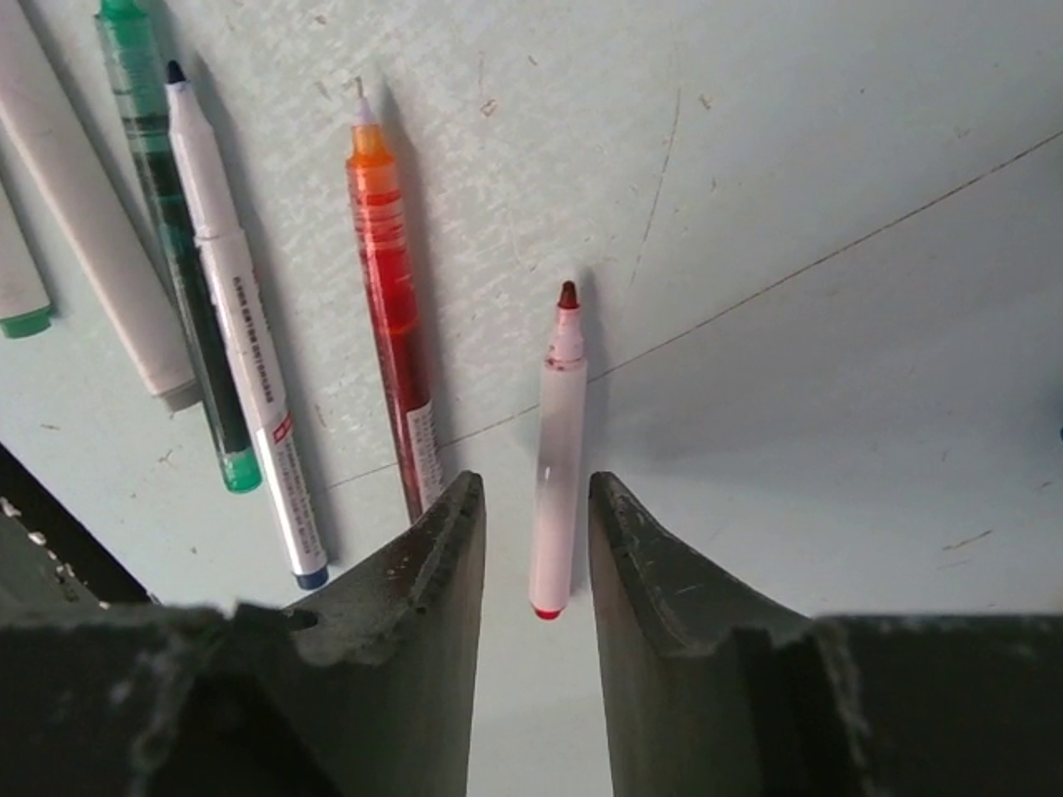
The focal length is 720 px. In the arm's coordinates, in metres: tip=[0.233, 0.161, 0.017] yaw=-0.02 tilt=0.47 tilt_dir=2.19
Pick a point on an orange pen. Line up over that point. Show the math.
Orange pen: at (377, 206)
Going straight down, the gripper lands at: (543, 466)
Offset right in the image ≈ -0.030 m
Offset up in the image ≈ 0.055 m
Image right, in the arm's axes = (cos(yaw), sin(yaw)) = (cos(-0.02), sin(-0.02)) = (1.000, -0.020)
Image up, in the arm's axes = (-sin(yaw), cos(yaw)) = (0.020, 1.000)
Move = offset right * image right + offset up * image up = -0.030 * (1.000, -0.020) + 0.055 * (0.020, 1.000) = (-0.029, 0.056) m
Goal = tip + move = (0.233, 0.161) + (-0.029, 0.056) = (0.204, 0.217) m
Length of the move = sqrt((-0.029)^2 + 0.056^2) = 0.063 m
Lined up to begin with (within 0.02 m)? 0.063 >= 0.02, so no
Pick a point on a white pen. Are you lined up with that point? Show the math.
White pen: at (563, 366)
Going straight down, the gripper lands at: (543, 466)
Offset right in the image ≈ 0.004 m
Offset up in the image ≈ 0.026 m
Image right, in the arm's axes = (cos(yaw), sin(yaw)) = (cos(-0.02), sin(-0.02)) = (1.000, -0.020)
Image up, in the arm's axes = (-sin(yaw), cos(yaw)) = (0.020, 1.000)
Move = offset right * image right + offset up * image up = 0.004 * (1.000, -0.020) + 0.026 * (0.020, 1.000) = (0.005, 0.026) m
Goal = tip + move = (0.233, 0.161) + (0.005, 0.026) = (0.238, 0.187) m
Length of the move = sqrt(0.005^2 + 0.026^2) = 0.026 m
Lined up (within 0.02 m)? 0.026 >= 0.02, so no
